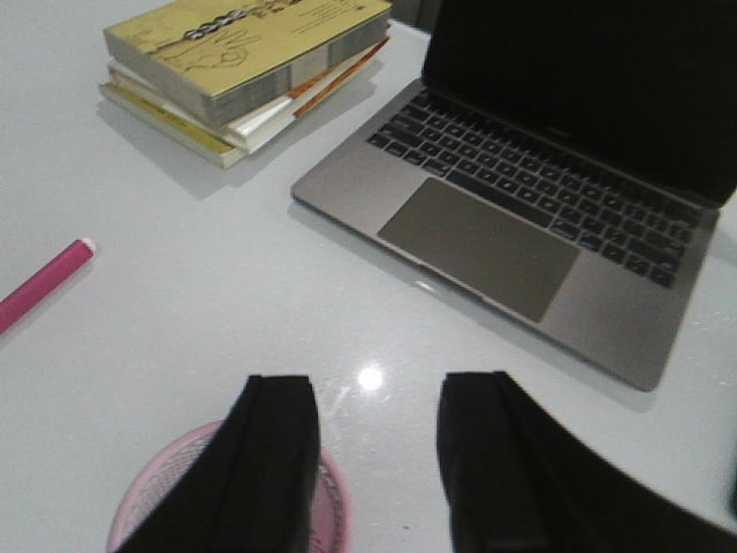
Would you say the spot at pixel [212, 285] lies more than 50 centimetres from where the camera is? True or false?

False.

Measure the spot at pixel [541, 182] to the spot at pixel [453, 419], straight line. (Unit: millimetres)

423 millimetres.

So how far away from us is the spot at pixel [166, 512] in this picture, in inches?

2.9 inches.

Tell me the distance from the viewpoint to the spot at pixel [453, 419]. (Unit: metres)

0.100 metres.

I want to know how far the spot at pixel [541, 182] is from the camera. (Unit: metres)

0.488 metres.

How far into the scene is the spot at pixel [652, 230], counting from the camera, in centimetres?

46.3 centimetres.

